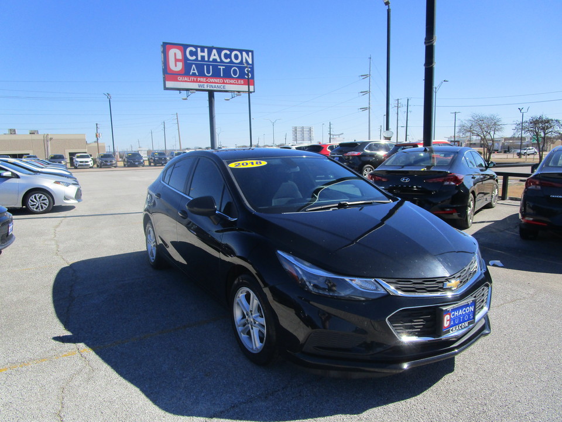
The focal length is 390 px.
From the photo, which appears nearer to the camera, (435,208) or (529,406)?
(529,406)

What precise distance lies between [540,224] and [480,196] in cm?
236

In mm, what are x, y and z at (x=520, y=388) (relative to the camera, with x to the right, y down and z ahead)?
(1629, 1211, 2686)

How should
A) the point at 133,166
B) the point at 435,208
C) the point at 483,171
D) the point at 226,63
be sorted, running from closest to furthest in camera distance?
the point at 435,208 < the point at 483,171 < the point at 226,63 < the point at 133,166

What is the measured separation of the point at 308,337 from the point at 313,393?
1.57 ft

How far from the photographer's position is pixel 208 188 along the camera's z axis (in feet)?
13.1

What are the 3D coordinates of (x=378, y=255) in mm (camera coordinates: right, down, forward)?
(656, 302, 2654)

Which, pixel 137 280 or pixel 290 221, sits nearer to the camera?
pixel 290 221

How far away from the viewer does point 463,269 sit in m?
2.74

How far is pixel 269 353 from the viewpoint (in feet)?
9.21

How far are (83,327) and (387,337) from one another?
2853 mm

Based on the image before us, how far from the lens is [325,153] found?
20.5 m

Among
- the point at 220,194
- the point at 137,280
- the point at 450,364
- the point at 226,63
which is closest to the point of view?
the point at 450,364

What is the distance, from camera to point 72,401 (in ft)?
8.59

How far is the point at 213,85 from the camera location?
3559 cm

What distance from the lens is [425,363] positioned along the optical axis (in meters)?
2.45

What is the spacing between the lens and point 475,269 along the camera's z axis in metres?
2.90

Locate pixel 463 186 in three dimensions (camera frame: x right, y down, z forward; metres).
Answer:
(3.32, -0.44, 7.15)

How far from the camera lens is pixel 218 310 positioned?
405 cm

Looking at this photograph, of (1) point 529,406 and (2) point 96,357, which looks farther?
(2) point 96,357

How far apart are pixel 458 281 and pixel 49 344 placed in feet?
10.9

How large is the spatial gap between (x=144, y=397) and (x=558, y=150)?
7.17 m

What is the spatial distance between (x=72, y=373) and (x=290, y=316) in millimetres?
1743
